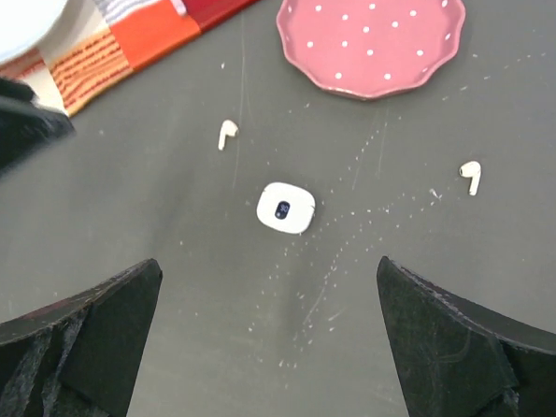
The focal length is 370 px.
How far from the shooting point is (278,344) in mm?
334

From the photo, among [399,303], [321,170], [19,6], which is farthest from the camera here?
[19,6]

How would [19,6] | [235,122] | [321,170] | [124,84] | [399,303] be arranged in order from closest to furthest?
[399,303]
[321,170]
[235,122]
[124,84]
[19,6]

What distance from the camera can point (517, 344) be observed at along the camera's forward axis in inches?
2.67

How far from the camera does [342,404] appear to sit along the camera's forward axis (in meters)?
0.313

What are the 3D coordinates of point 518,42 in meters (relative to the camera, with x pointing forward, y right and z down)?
(0.391, 0.257, -0.177)

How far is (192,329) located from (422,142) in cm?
29.4

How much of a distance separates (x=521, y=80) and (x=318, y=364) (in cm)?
35.2

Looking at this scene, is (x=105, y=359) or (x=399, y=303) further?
(x=399, y=303)

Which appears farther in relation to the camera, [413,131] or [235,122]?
[235,122]

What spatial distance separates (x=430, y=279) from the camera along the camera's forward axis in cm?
33.4

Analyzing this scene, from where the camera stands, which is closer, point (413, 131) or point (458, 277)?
point (458, 277)

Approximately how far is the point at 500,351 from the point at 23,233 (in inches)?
18.15

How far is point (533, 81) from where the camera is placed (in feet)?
1.235

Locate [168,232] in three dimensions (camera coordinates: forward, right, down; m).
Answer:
(0.378, -0.113, 0.025)

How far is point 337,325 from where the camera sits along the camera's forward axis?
333 millimetres

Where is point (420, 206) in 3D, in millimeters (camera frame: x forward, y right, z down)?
(354, 138, -2)

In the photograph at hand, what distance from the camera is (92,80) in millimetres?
428

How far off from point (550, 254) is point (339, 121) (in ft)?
0.770

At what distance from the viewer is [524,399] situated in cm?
6.1

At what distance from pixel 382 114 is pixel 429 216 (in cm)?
11.7

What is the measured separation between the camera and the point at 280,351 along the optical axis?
0.332m

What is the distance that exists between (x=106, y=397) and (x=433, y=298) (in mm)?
95
